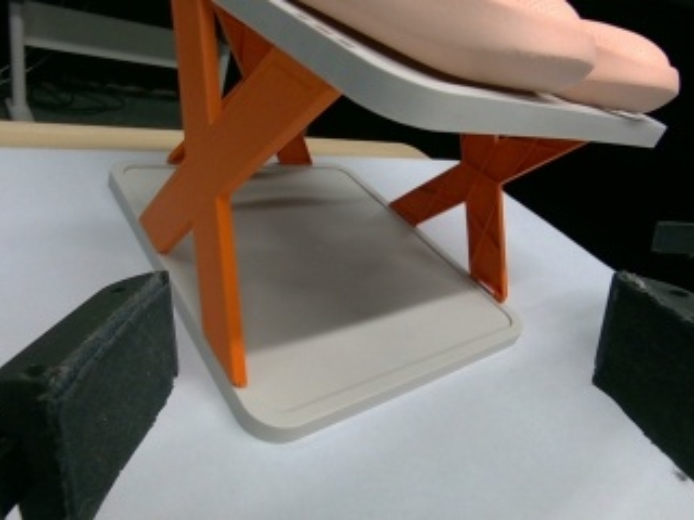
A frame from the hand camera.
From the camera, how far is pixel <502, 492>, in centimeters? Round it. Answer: 25 cm.
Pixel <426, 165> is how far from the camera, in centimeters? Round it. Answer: 64 cm.
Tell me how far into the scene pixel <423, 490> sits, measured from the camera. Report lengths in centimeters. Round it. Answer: 23 cm.
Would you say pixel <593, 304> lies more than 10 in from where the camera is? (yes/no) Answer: Yes.
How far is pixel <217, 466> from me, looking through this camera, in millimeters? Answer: 206 mm.
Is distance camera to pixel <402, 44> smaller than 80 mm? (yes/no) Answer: No.
